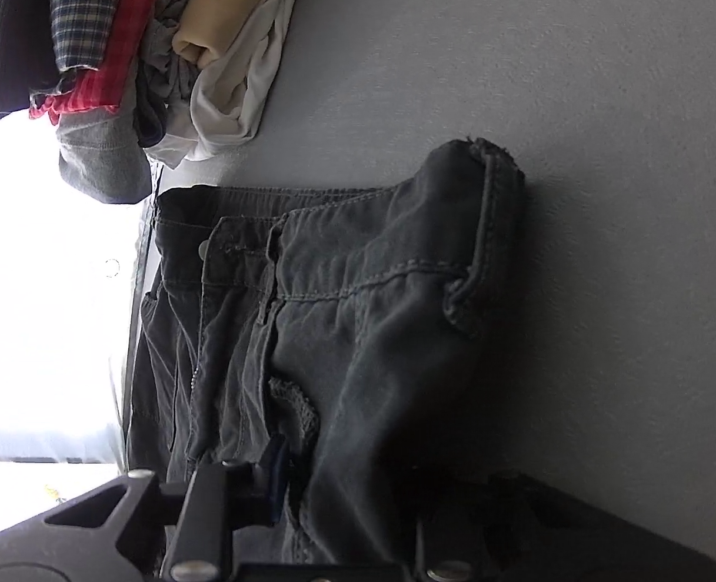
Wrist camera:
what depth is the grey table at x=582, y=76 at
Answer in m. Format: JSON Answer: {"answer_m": 0.098}
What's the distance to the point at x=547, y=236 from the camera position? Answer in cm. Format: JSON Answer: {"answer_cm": 10.6}
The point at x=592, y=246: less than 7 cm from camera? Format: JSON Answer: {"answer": false}
